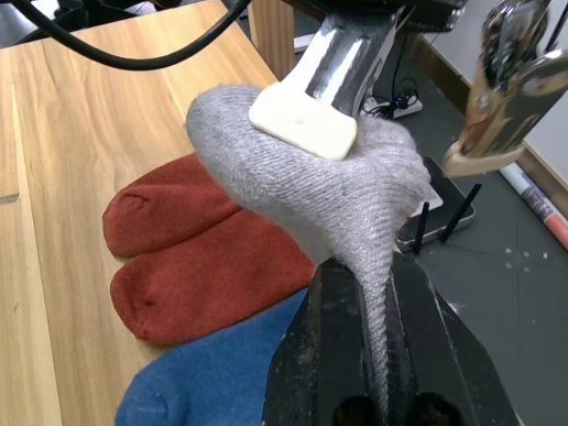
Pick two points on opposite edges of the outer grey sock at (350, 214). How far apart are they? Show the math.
Actual span: about 3.5 cm
Opposite edges: (302, 248), (422, 164)
Span in pixels = sqrt((422 - 302)^2 + (248 - 164)^2) = 146 px
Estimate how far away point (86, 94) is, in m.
0.430
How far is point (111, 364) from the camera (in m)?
0.269
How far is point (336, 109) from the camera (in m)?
0.105
